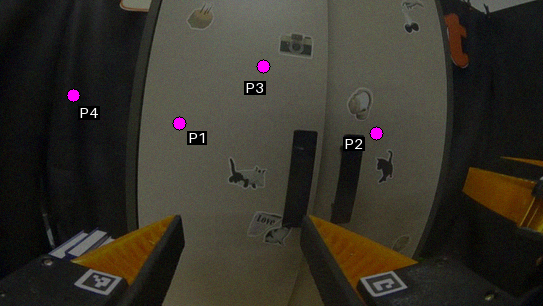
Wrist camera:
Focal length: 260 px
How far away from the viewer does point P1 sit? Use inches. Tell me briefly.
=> About 12.2 inches.
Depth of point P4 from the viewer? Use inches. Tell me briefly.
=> Estimated at 21.9 inches.
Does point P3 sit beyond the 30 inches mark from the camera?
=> No
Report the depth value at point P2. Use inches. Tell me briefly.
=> Estimated at 13.6 inches.
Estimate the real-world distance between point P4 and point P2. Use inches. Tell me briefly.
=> Just about 29.8 inches.
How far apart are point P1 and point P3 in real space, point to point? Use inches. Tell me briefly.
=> Close to 5.4 inches.
